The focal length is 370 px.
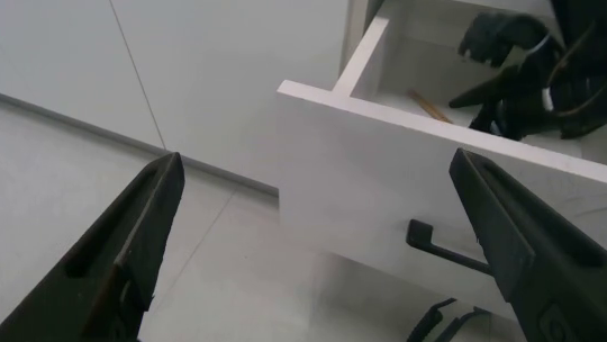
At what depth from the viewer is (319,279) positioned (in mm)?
674

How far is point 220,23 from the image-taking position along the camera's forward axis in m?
0.50

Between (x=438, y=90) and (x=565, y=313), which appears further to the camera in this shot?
(x=438, y=90)

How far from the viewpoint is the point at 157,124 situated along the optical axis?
2.318 ft

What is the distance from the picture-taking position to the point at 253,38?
19.65 inches

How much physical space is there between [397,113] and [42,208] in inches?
31.28

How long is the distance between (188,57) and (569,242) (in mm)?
566

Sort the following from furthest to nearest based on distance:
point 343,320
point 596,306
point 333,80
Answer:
point 343,320 → point 333,80 → point 596,306

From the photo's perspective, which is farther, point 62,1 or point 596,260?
point 62,1

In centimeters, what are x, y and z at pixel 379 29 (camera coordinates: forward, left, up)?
(41.2, -8.2, 15.6)

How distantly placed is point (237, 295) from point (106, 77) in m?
0.46

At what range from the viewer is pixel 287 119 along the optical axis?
0.30m

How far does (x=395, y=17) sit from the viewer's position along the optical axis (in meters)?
0.45

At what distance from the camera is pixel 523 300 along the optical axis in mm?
91

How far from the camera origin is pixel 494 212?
0.10m

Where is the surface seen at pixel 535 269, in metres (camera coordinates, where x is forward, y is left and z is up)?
(0.087, -0.054, -0.023)

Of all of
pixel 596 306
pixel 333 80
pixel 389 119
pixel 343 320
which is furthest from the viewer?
pixel 343 320

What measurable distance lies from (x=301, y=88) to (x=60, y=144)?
0.82 m

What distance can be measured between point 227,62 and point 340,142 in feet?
1.04

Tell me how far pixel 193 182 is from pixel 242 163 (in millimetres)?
168

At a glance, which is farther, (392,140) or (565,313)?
(392,140)

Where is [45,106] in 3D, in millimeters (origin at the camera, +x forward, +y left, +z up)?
(802, 583, 146)

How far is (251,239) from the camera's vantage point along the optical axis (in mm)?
723
